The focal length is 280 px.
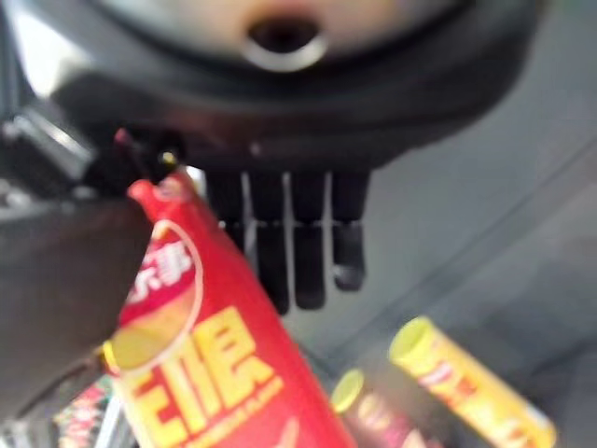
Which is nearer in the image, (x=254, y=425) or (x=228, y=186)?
(x=254, y=425)

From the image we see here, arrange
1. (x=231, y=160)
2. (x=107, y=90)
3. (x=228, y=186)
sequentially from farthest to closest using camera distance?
(x=228, y=186)
(x=231, y=160)
(x=107, y=90)

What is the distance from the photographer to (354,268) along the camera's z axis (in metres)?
0.116

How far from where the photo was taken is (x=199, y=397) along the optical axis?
3.07 inches

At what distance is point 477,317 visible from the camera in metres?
0.449

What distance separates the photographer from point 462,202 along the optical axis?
1.315ft

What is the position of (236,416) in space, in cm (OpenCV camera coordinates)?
(-1.7, 5.1, 8.0)

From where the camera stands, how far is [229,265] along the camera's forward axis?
3.58 inches

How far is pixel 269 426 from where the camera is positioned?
0.083 meters

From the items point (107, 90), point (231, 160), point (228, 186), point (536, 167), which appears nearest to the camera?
point (107, 90)

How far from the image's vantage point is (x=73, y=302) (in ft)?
0.200

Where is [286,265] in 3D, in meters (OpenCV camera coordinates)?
(-0.005, 0.013, 0.121)

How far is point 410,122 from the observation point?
2.32 inches

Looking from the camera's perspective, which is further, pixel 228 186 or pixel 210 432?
pixel 228 186

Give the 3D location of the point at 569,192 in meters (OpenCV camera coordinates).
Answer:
(0.328, -0.050, 0.339)

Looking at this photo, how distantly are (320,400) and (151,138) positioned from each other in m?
0.092

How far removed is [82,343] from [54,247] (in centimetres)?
2.4

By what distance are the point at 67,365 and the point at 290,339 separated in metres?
0.061

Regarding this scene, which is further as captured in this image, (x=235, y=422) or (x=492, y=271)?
(x=492, y=271)

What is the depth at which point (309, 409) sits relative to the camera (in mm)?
89

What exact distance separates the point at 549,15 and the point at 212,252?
1.400 ft

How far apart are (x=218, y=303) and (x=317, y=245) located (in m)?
0.053

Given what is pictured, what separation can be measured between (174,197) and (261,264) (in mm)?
45
